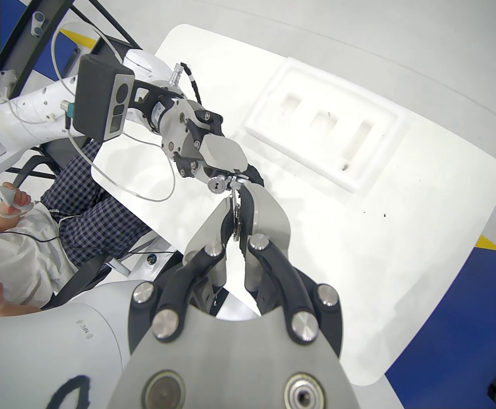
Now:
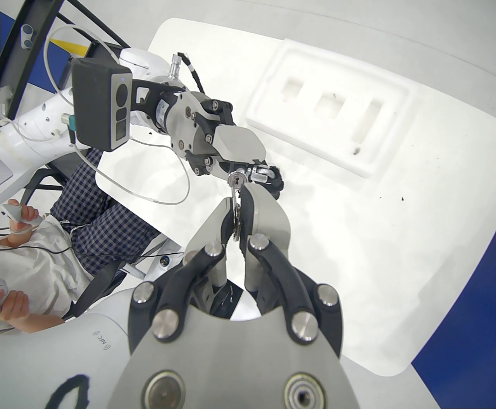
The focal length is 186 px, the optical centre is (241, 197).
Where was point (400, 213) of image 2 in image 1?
[382, 228]
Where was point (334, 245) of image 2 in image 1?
[319, 254]
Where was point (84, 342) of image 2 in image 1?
[67, 330]
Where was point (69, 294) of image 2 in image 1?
[51, 285]
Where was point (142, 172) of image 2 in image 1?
[138, 169]
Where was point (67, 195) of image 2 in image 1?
[60, 185]
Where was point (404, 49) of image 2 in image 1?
[400, 76]
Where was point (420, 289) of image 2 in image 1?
[397, 302]
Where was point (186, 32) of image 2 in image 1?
[196, 40]
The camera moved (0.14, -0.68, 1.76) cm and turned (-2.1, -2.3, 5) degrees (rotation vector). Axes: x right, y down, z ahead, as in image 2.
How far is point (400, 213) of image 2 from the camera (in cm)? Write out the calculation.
In image 1: (382, 228)
Lens distortion: too large to triangulate
Depth ≈ 37.3 cm
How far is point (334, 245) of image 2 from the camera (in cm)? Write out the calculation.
In image 1: (319, 254)
Lens distortion: small
Without the rotation = (319, 254) rotated by (2.1, 2.3, -5) degrees = (332, 240)
Parallax in y = 240 − 245 = -5 px, too small to triangulate
Depth ≈ 40.8 cm
